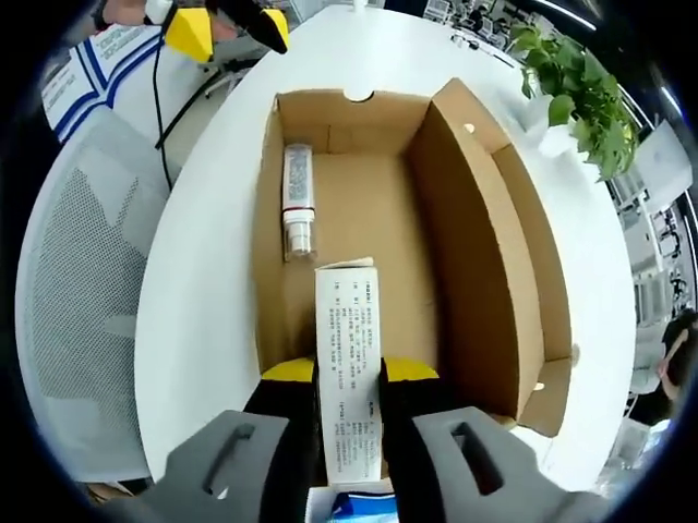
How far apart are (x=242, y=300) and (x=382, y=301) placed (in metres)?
0.12

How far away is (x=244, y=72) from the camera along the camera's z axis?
1.28m

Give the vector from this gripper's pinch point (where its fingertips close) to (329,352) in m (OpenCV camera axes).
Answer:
(-0.020, -0.016, -0.037)

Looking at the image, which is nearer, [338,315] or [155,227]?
[338,315]

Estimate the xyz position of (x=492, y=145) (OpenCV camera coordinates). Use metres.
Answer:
(0.193, -0.152, 0.241)

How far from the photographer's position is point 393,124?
20.6 centimetres

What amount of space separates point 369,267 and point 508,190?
261 mm

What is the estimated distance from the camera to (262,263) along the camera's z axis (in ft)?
0.42

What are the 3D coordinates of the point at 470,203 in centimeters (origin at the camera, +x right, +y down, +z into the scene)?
(9.3, -4.2, 15.7)

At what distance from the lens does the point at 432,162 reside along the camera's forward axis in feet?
0.66

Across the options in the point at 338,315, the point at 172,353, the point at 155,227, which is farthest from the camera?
the point at 155,227

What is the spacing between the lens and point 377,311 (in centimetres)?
9.6

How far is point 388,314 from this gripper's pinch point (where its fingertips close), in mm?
71

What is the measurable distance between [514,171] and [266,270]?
1.016 ft

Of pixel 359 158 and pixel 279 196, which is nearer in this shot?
pixel 279 196

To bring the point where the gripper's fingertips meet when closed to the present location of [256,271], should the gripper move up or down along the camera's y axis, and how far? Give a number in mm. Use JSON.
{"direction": "up", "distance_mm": 48}

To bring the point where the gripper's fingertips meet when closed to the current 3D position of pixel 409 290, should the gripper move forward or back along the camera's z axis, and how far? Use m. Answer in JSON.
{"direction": "forward", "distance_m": 0.076}

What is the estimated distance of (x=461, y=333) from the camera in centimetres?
17.1

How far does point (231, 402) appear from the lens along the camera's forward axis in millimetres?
157

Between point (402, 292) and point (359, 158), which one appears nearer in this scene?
point (402, 292)

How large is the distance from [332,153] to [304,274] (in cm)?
13.8

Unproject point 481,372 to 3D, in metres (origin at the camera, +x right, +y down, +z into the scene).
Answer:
(0.103, 0.090, 0.142)

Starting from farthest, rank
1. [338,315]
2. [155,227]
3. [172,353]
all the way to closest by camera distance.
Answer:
[155,227] > [172,353] > [338,315]

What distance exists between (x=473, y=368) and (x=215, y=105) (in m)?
2.02

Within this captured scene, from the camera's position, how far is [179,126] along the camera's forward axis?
3.786 ft

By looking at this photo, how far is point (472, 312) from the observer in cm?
16.0

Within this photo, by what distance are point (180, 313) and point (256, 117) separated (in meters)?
0.27
